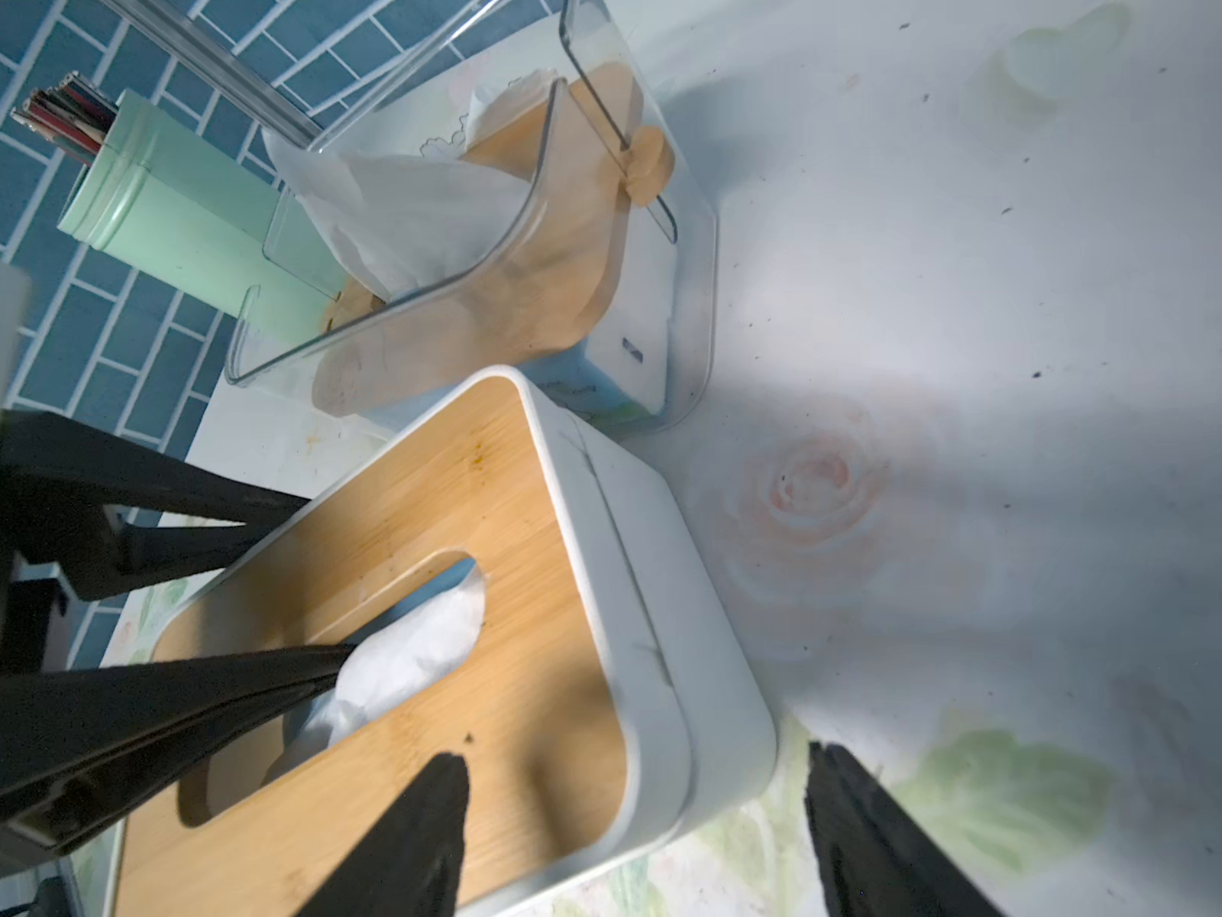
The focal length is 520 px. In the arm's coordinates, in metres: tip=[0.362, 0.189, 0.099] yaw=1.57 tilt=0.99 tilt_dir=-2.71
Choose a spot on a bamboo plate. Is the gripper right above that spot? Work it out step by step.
Bamboo plate: pixel (557, 245)
Where the gripper would land: (629, 768)
Error right in the image: about -0.026 m
Error up in the image: about 0.133 m
Image right, in the arm's axes = (cos(yaw), sin(yaw)) = (cos(1.57), sin(1.57)) = (0.001, 1.000)
Image up, in the arm's axes = (-sin(yaw), cos(yaw)) = (-1.000, 0.001)
Move = error right * image right + error up * image up = -0.026 * (0.001, 1.000) + 0.133 * (-1.000, 0.001) = (-0.133, -0.026) m
Target = tip + move = (0.362, 0.189) + (-0.133, -0.026) = (0.229, 0.163) m
Distance to move = sqrt((-0.133)^2 + (-0.026)^2) = 0.136 m
Lined up (within 0.02 m)? 0.136 >= 0.02, so no
